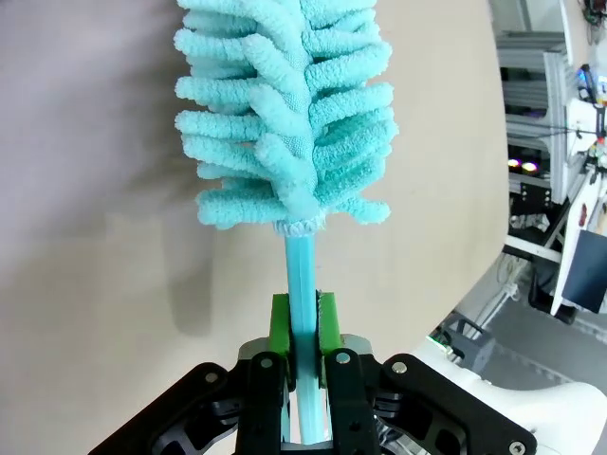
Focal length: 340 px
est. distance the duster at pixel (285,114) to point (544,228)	243.5cm
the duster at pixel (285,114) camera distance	8.6cm
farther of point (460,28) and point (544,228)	point (544,228)
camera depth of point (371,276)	26.8cm
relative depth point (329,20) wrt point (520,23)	-186.5cm
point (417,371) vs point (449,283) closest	point (417,371)
